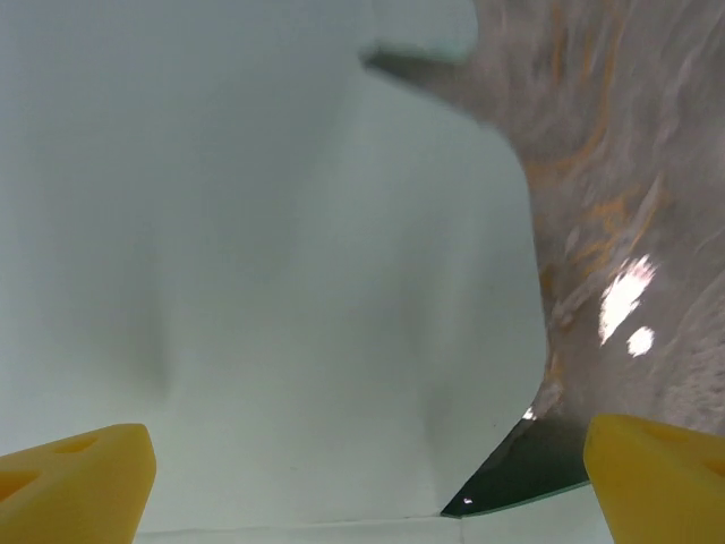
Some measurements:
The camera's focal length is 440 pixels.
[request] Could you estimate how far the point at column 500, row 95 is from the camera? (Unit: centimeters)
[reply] 10.5
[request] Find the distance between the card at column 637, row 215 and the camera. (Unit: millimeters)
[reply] 106
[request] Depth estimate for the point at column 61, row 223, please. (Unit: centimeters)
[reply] 13.0
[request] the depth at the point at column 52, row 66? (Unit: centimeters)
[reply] 12.1
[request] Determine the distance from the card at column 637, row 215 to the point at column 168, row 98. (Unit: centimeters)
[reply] 12.4
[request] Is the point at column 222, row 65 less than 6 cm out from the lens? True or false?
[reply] false
